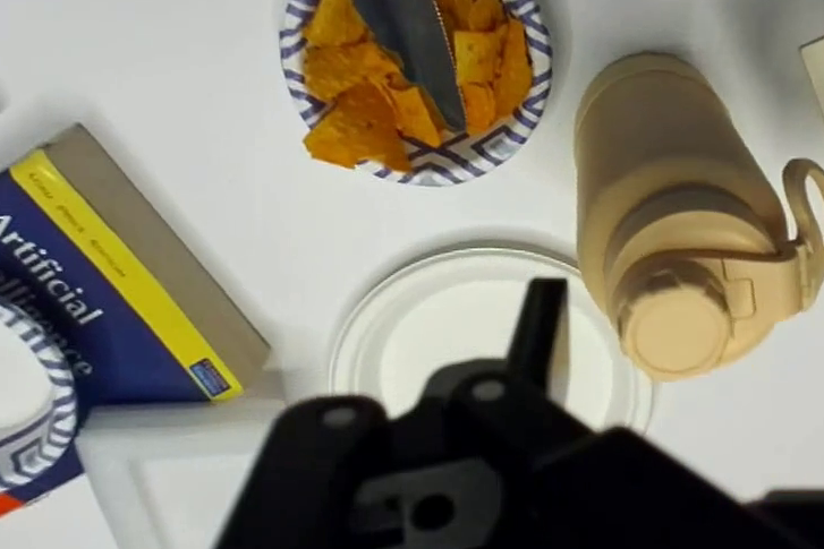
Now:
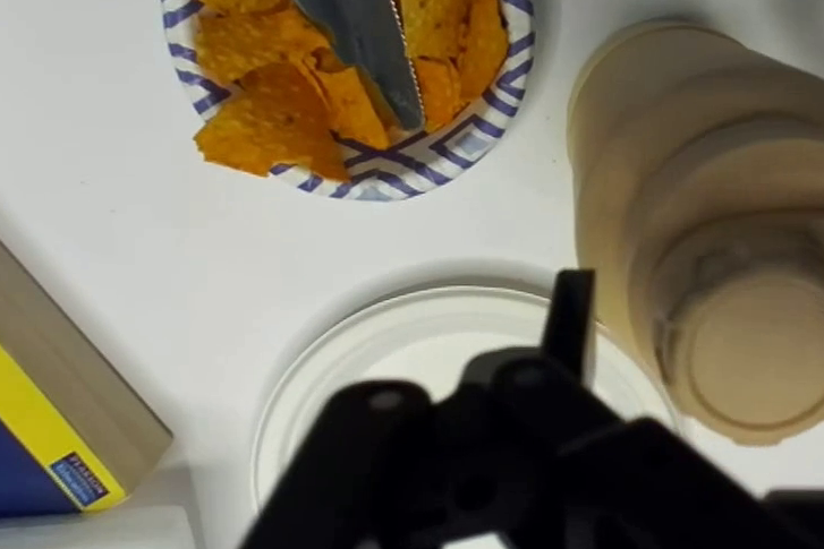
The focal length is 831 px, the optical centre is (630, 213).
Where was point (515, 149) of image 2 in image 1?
[533, 150]
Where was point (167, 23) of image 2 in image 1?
[283, 55]
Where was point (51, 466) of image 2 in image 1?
[190, 367]
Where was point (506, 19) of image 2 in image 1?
[531, 59]
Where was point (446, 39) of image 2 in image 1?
[486, 70]
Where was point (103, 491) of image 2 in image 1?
[227, 387]
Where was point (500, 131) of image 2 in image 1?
[524, 139]
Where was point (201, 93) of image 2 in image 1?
[306, 105]
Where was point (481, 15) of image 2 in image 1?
[513, 54]
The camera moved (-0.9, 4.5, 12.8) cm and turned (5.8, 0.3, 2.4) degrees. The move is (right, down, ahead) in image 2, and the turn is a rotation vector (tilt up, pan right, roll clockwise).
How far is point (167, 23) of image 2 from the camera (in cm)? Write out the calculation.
Match in image 1: (283, 55)
Lens distortion: small
With the camera's turn undone = (283, 55) rotated by (-5.8, -0.3, -2.4) degrees = (278, 155)
Parallax in y = 155 - 23 = 132 px
Pixels from centre = 155 - 213 = -58 px
Depth = (focal length × move down - pixels from centre × move ahead) / parallax = (831 × 4.5 - (-58) × 12.8) / 132 = (3739.5 - (-742.4)) / 132 = 4481.9 / 132 = 34.0 cm
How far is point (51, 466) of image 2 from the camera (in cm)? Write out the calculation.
Match in image 1: (190, 367)
Lens distortion: small
With the camera's turn undone = (190, 367) rotated by (-5.8, -0.3, -2.4) degrees = (182, 476)
Parallax in x = 182 - 51 = 131 px
Pixels from centre = 182 - 630 = -448 px
Depth = (focal length × move right - pixels from centre × move ahead) / parallax = (831 × (-0.9) - (-448) × 12.8) / 131 = (-747.9 - (-5734.4)) / 131 = 4986.5 / 131 = 38.1 cm
